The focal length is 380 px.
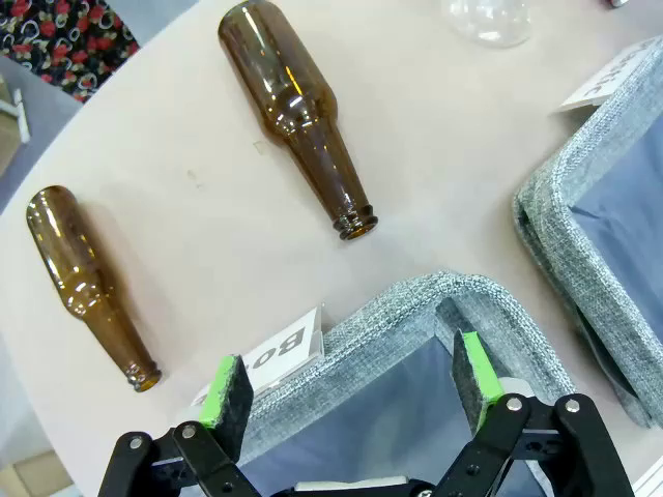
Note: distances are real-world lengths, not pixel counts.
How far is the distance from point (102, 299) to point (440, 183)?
0.827 ft

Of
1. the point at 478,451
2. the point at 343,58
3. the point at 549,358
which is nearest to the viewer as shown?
the point at 478,451

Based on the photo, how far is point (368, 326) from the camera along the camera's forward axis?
0.626ft

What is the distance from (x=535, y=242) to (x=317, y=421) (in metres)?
0.190

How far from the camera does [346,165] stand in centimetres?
21.5

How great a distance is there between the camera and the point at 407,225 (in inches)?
9.68

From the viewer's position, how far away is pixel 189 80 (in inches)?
10.69

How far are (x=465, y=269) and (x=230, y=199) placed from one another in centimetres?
17.1

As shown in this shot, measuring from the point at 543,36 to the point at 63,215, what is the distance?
1.339ft

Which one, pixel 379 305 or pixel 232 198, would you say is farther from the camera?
pixel 232 198

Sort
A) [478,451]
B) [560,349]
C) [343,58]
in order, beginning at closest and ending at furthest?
[478,451]
[560,349]
[343,58]

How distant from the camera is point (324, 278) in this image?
250mm

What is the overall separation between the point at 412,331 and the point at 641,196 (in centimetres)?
20.9

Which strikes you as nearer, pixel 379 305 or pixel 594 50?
pixel 379 305

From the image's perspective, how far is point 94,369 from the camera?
0.274 metres

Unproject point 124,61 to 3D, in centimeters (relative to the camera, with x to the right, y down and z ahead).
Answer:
(-58.0, -54.1, 83.9)

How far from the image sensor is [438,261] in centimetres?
24.2

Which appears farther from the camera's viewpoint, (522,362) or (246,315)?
(246,315)

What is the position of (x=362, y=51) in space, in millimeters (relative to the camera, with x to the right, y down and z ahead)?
(23, -155, 256)

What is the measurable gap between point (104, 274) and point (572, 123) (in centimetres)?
37.2

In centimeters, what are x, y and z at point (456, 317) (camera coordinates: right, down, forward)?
(7.4, 3.7, 21.4)

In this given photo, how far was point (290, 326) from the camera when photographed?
0.249m

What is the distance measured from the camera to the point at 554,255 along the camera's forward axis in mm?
168
